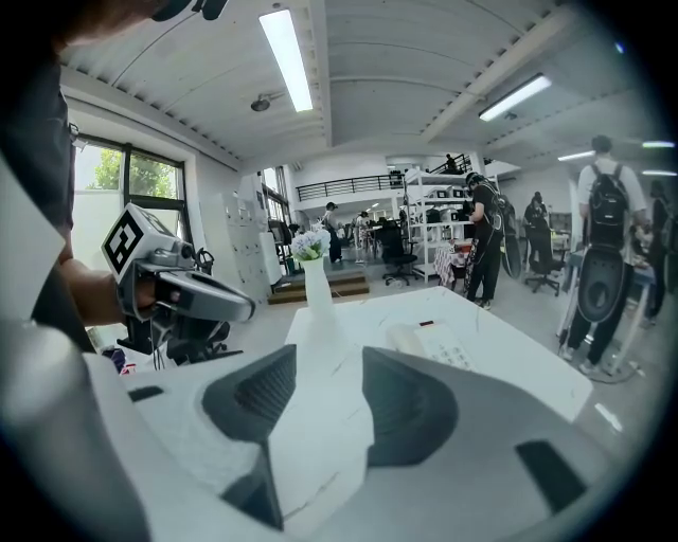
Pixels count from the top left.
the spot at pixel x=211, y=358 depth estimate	1.19 meters
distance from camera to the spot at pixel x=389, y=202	4.03 meters
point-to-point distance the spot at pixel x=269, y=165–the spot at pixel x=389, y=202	3.09 meters
